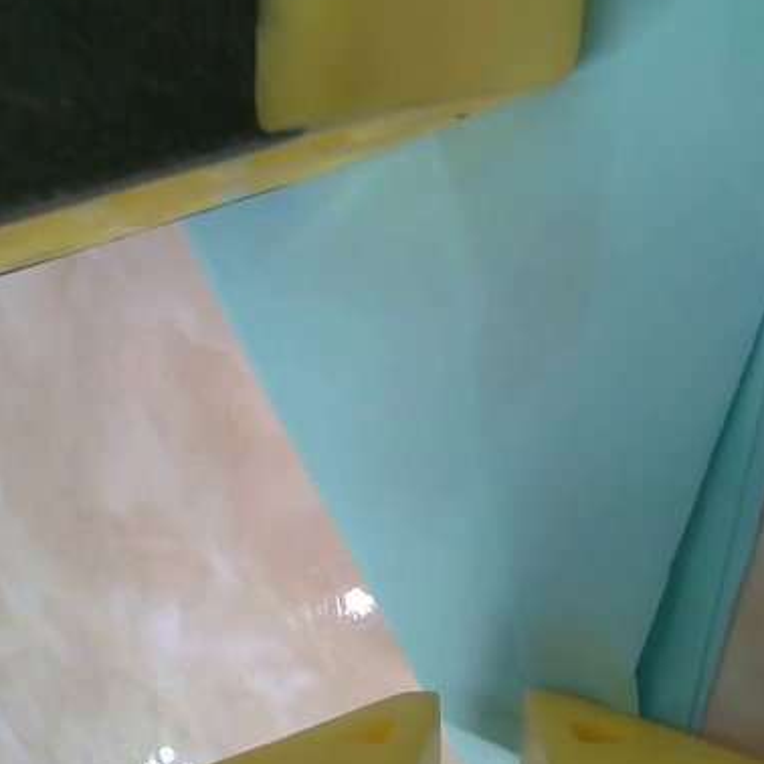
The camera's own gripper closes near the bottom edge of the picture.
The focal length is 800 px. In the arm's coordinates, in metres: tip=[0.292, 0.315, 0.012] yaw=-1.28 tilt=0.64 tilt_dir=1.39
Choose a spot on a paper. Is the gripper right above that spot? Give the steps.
Paper: pixel (496, 320)
Where the gripper would land: (497, 720)
Offset right in the image ≈ 0.002 m
Offset up in the image ≈ 0.048 m
Image right, in the arm's axes = (cos(yaw), sin(yaw)) = (cos(-1.28), sin(-1.28)) = (0.287, -0.958)
Image up, in the arm's axes = (-sin(yaw), cos(yaw)) = (0.958, 0.287)
Move = offset right × image right + offset up × image up = 0.002 × (0.287, -0.958) + 0.048 × (0.958, 0.287) = (0.047, 0.012) m
Target = tip + move = (0.292, 0.315) + (0.047, 0.012) = (0.339, 0.327) m
Distance to move = √(0.047² + 0.012²) = 0.049 m
Lined up (within 0.02 m)? 0.049 ≥ 0.02, so no
